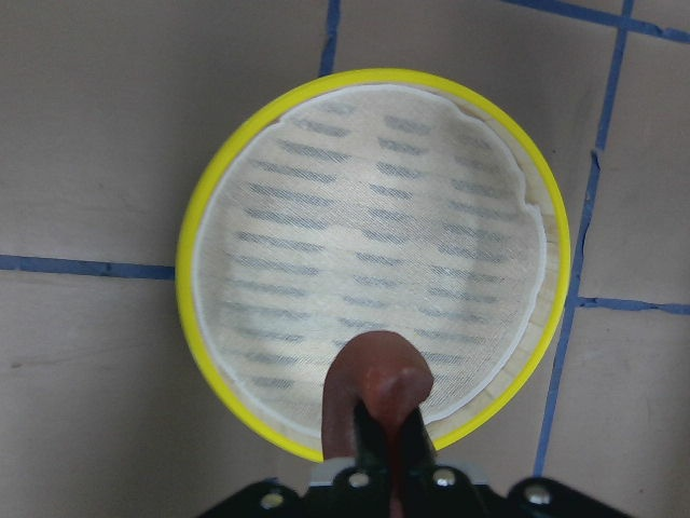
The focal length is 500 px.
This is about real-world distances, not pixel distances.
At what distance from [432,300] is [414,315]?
15 millimetres

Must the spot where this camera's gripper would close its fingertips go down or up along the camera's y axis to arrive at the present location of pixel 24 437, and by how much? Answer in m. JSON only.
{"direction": "down", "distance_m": 0.070}

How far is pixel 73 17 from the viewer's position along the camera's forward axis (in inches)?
12.81

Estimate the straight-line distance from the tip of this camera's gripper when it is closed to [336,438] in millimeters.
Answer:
19

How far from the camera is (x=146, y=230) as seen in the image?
0.36m

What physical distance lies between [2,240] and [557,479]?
1.652 feet

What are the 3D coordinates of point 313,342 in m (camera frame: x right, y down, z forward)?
(-0.021, 0.050, 0.304)

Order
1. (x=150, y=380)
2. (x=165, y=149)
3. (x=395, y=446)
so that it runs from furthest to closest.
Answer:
(x=150, y=380)
(x=165, y=149)
(x=395, y=446)

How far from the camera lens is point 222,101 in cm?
35.3

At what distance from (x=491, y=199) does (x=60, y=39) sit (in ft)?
0.97

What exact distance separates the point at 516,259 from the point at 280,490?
0.25 m

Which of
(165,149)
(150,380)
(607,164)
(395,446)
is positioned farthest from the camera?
(607,164)

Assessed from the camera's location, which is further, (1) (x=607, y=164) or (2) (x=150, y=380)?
(1) (x=607, y=164)

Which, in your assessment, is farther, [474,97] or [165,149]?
[165,149]

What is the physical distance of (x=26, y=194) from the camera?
1.100ft

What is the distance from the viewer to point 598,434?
0.47 m

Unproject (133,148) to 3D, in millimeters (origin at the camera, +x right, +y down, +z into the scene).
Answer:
(-148, -78, 345)

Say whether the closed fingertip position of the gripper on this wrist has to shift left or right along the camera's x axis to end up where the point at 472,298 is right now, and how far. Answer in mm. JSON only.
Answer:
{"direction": "right", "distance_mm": 68}

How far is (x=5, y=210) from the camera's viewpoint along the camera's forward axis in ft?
1.10

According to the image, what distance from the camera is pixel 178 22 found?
0.34 meters

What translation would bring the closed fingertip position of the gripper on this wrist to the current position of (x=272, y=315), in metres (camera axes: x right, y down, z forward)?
(-0.057, -0.025, 0.135)

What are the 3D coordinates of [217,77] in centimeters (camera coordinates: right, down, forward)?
(-9.1, -12.9, 35.0)

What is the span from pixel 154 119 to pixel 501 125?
0.23 meters

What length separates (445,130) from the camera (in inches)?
11.80

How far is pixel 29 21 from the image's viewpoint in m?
0.32

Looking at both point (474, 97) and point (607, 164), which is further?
point (607, 164)

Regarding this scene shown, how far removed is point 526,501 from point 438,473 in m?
0.02
